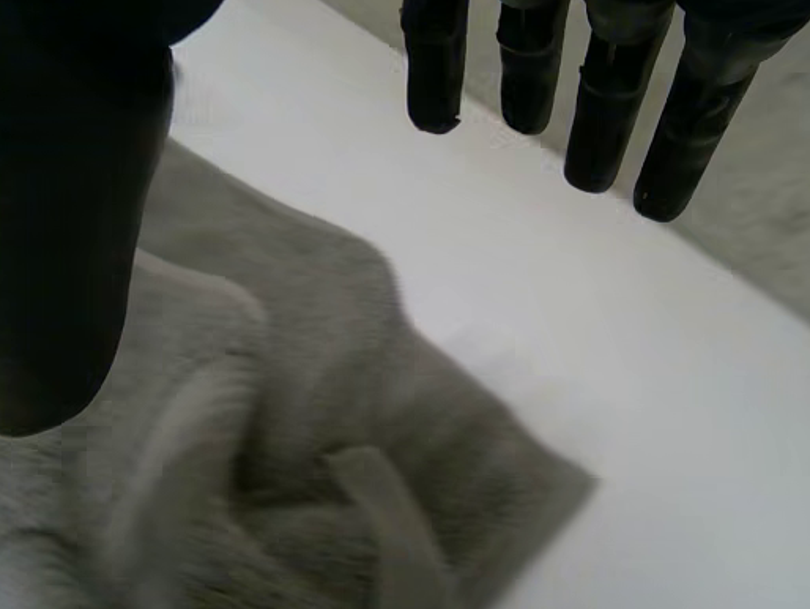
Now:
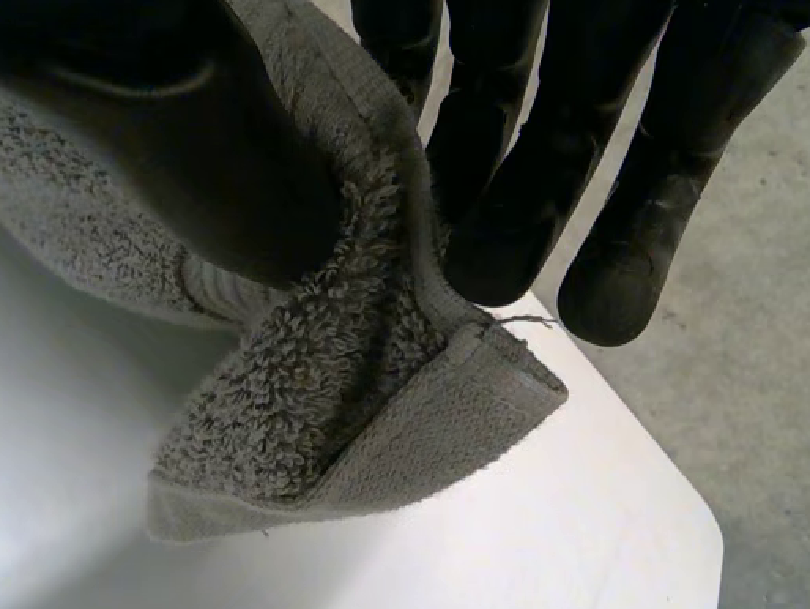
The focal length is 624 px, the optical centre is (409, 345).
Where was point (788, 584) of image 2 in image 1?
out of view
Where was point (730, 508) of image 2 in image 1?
out of view
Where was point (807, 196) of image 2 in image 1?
out of view
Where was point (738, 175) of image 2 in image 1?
out of view
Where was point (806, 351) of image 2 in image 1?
out of view
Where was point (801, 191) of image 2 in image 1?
out of view
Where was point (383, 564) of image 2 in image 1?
out of view
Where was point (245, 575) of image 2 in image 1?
out of view
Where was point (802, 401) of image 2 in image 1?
out of view
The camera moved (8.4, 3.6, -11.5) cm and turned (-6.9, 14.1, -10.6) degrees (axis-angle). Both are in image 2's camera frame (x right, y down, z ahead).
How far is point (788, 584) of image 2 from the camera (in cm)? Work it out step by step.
Match in image 1: out of view, so can't triangulate
Depth ≈ 71.6 cm
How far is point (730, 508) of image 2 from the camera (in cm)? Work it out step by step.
Match in image 1: out of view, so can't triangulate
Depth ≈ 72.4 cm
